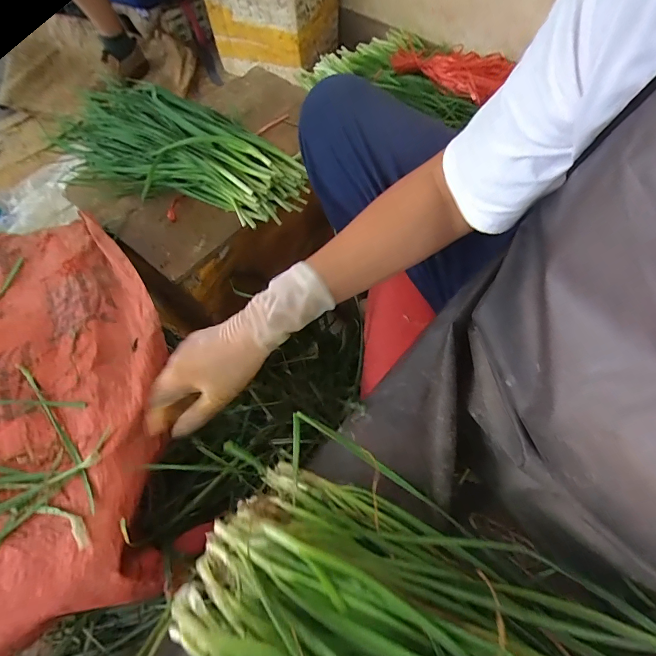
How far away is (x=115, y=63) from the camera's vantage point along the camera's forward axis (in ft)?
3.969

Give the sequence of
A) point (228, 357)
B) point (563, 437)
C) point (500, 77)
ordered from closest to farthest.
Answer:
point (563, 437)
point (228, 357)
point (500, 77)

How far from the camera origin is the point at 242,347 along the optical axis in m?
0.338

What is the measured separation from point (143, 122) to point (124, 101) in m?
0.085

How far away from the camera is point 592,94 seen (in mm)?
190

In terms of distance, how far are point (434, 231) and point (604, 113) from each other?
0.591 ft

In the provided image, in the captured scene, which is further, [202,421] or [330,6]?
[330,6]

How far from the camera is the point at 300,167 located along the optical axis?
0.610m

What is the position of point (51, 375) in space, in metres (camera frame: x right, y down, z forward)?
(-0.322, 0.055, 0.439)

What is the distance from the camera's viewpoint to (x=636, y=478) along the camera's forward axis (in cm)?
19.3

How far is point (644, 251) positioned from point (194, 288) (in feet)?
1.799

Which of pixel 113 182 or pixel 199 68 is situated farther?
pixel 199 68

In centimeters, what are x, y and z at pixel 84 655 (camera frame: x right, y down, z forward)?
(-32.8, 44.1, 50.8)

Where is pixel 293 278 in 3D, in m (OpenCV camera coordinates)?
(-0.033, -0.047, 0.355)

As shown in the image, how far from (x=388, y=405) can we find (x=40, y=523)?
1.208 feet

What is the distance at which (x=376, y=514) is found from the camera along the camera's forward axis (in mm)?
304

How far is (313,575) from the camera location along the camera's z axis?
242mm

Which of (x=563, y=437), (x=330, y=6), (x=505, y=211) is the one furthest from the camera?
(x=330, y=6)

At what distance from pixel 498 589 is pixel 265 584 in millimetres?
163

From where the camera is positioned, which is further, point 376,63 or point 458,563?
point 376,63

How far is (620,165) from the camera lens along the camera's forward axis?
0.604 feet

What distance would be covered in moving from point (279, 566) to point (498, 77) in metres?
1.133

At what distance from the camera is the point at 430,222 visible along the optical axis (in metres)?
0.364
